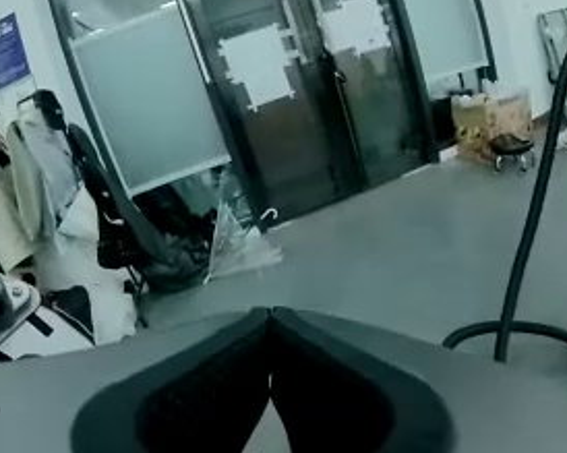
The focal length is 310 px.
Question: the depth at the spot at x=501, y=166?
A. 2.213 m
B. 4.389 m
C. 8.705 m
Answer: A

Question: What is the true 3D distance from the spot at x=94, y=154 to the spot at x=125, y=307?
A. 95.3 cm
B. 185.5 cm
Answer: A

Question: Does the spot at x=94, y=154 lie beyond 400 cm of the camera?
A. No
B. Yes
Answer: A

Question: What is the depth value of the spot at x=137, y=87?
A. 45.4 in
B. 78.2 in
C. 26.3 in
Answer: B

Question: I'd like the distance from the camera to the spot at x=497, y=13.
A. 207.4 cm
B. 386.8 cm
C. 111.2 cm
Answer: A

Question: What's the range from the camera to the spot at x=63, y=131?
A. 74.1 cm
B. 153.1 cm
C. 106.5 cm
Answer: B

